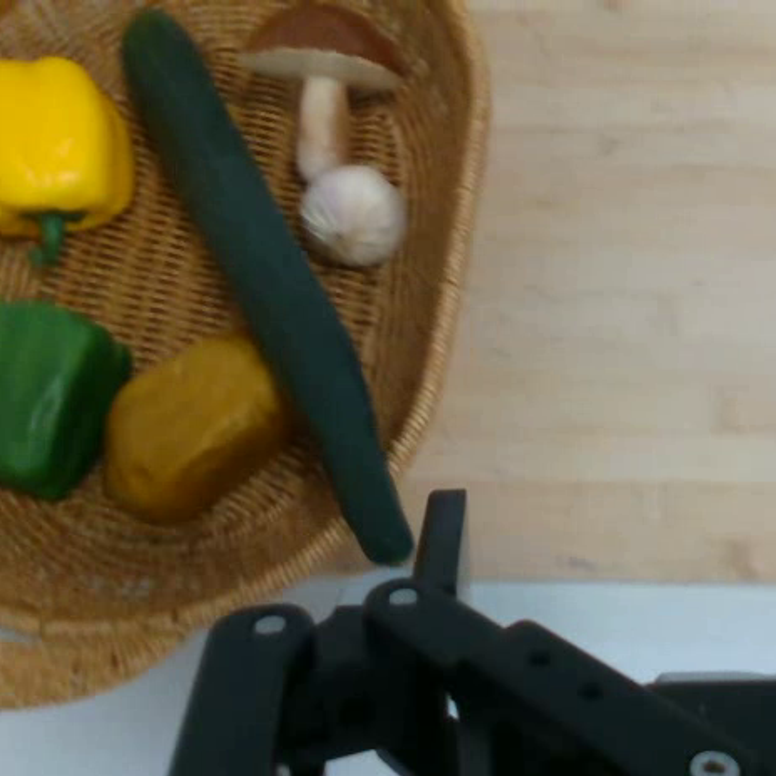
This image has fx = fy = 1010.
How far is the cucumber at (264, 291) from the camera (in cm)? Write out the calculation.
Actual size ~ 3.6 cm
Edge pixels: (237, 306), (310, 268)
Apparent size = sqrt((310 - 237)**2 + (306 - 268)**2) = 82 px
Distance = focal length * actual size / apparent size = 1010 * 3.6 / 82 = 44.3 cm
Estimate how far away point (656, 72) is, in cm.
55.7
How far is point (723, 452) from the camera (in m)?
0.484
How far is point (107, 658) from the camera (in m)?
0.357
